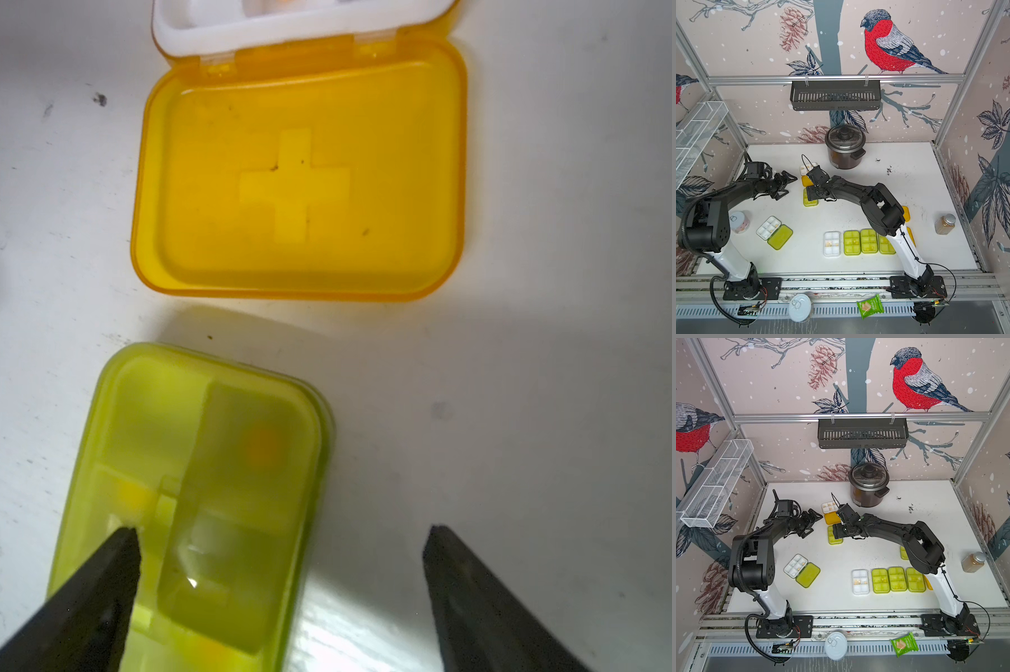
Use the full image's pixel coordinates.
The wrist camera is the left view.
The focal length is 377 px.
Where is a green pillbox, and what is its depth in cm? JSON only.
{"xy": [204, 442], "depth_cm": 10.4}
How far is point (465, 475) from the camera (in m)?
0.104
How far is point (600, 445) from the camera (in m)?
0.097
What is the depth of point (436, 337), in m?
0.108
